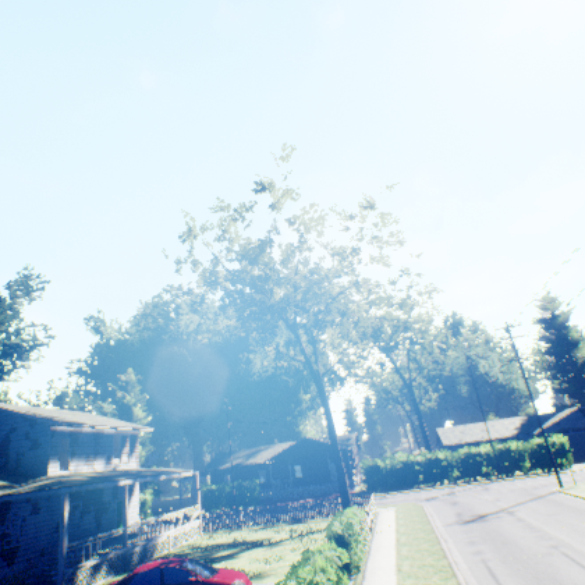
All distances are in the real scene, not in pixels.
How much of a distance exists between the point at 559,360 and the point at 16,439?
249 ft

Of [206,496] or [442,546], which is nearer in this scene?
[442,546]

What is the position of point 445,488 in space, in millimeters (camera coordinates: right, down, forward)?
(14116, 18320, 42829)

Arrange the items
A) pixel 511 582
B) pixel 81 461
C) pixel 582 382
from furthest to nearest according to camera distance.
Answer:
pixel 582 382
pixel 81 461
pixel 511 582

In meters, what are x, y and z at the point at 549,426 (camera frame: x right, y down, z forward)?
(30.39, 16.03, 54.81)

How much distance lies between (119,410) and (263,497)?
23.1 metres

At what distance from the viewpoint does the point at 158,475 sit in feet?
92.7

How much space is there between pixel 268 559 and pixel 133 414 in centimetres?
4417

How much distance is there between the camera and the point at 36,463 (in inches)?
1036

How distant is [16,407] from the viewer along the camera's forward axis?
28843 mm

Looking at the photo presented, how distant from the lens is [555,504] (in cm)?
2629

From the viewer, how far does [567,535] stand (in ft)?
61.9

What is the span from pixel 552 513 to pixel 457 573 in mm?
11881

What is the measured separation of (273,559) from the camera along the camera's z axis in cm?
2153

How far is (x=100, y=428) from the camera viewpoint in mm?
31250

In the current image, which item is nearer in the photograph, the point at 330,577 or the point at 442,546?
the point at 330,577

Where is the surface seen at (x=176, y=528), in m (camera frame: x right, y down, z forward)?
(-7.69, 15.47, 29.33)

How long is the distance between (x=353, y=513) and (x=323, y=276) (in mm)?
15722

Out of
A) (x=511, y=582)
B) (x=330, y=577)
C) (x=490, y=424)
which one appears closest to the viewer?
(x=330, y=577)

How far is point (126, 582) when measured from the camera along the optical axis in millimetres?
14584

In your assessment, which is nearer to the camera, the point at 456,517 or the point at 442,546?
the point at 442,546

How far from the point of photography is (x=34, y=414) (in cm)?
2695

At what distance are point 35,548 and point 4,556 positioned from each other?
6.90ft
